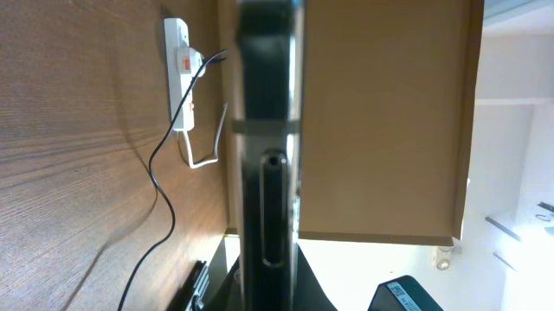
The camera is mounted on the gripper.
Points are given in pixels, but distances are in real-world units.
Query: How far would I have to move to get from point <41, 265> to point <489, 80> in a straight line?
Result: Around 286.8 centimeters, point to point.
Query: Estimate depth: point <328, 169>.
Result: I'd estimate 92.0 centimeters.
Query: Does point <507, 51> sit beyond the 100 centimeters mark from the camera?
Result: yes
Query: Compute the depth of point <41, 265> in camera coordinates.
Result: 25.4 centimeters.
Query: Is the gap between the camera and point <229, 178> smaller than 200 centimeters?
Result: yes
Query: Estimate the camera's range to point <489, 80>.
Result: Point <489, 80> sits about 225.3 centimeters away.
